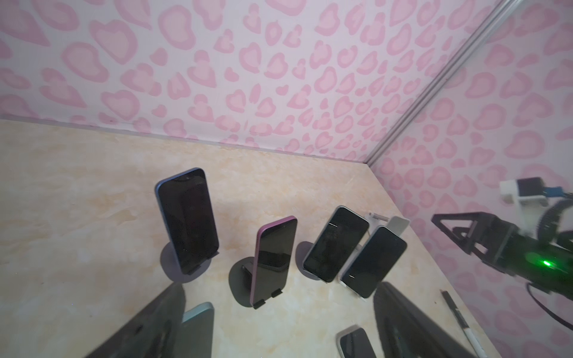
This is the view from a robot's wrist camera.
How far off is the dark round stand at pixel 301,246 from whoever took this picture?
The depth is 19.0 inches.
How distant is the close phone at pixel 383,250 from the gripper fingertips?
About 16.1 inches from the close phone at pixel 383,250.
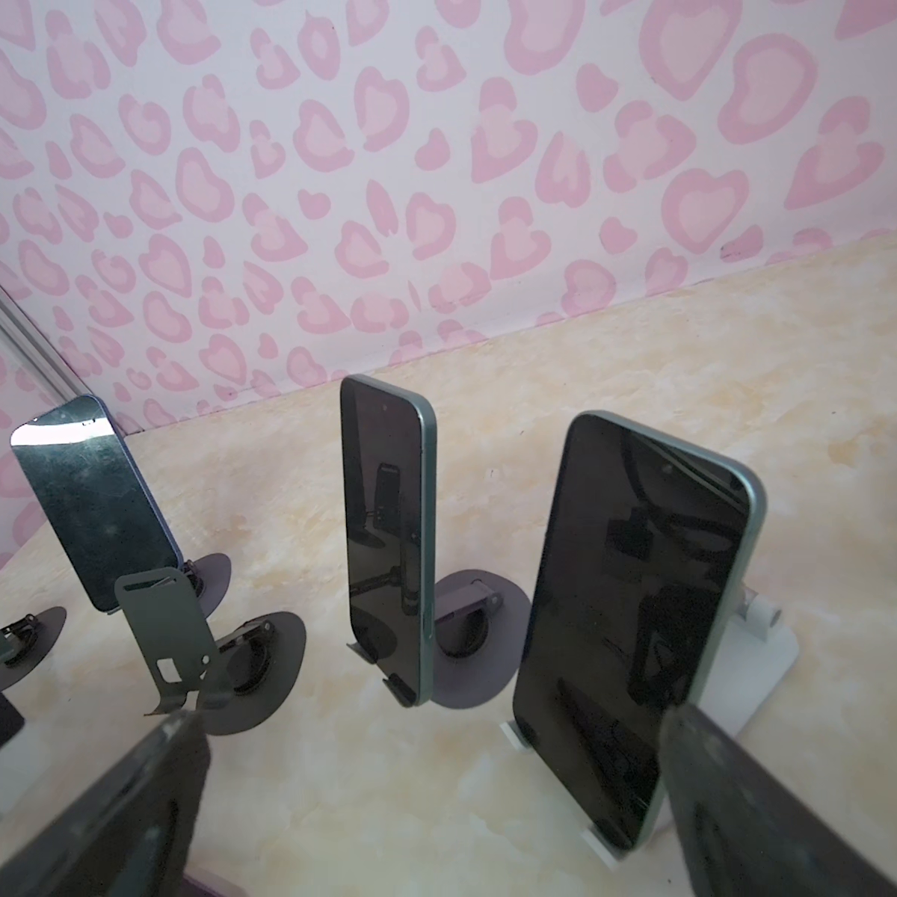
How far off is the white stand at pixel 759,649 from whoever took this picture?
The depth is 9.1 inches.
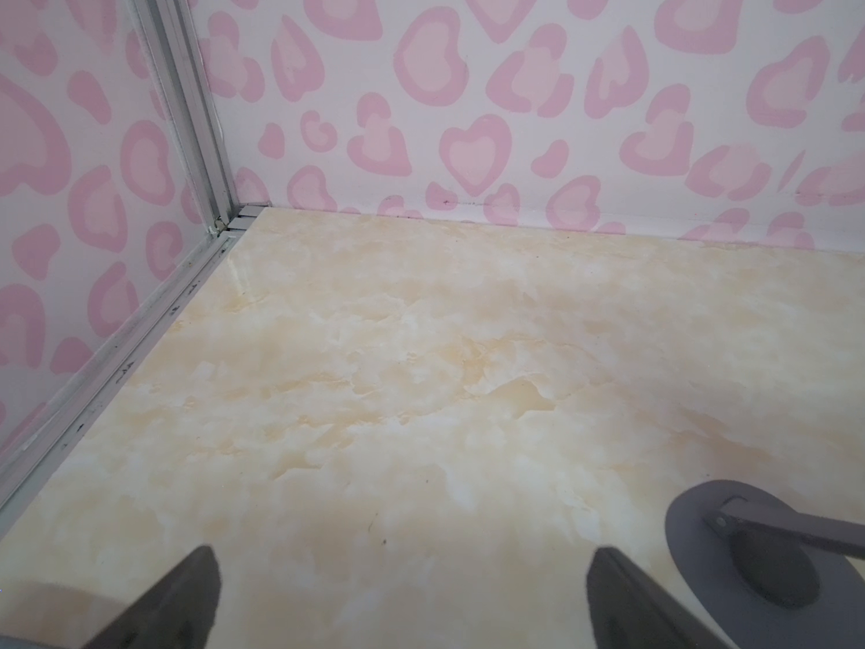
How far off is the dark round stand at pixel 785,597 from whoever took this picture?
The depth is 6.9 inches.
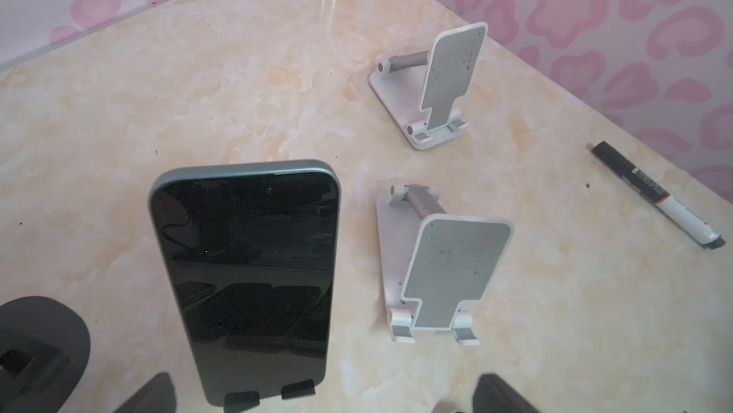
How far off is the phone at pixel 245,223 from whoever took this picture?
The depth is 4.9 inches.
